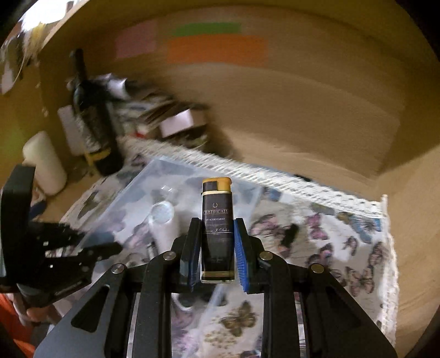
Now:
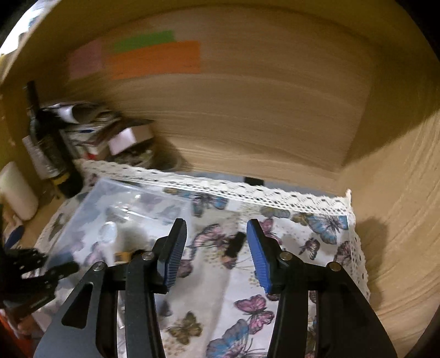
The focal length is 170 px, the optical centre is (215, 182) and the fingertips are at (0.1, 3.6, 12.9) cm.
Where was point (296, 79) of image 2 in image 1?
[347, 87]
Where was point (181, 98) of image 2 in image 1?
[242, 89]
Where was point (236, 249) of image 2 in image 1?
[290, 240]
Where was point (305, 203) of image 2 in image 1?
[348, 203]
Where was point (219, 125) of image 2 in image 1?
[277, 121]
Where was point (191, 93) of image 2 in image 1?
[252, 86]
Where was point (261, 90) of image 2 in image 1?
[317, 93]
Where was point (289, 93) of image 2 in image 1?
[341, 99]
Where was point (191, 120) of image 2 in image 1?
[249, 112]
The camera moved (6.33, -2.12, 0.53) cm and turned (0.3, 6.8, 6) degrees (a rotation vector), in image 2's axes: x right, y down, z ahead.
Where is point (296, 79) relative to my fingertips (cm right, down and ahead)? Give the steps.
In image 1: (347, 87)
Lens distortion: too large to triangulate
Depth ≈ 22.1 cm
Right of the camera ≈ 13.5 cm
Down from the camera ≈ -17.1 cm
Offset = (right, down, depth) - fingertips = (13.5, -17.1, 22.1) - (0.1, 3.6, 12.9) = (13.4, -20.7, 9.2) cm
Is that point where the fingertips would close? no
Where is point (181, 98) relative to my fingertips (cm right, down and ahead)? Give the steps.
In image 1: (242, 89)
Lens distortion: too large to triangulate
Depth ≈ 29.2 cm
Right of the camera ≈ -6.5 cm
Down from the camera ≈ -16.1 cm
Offset = (right, down, depth) - fingertips = (-6.5, -16.1, 29.2) - (0.1, 3.6, 12.9) = (-6.6, -19.7, 16.3) cm
Is that point where the fingertips would close? no
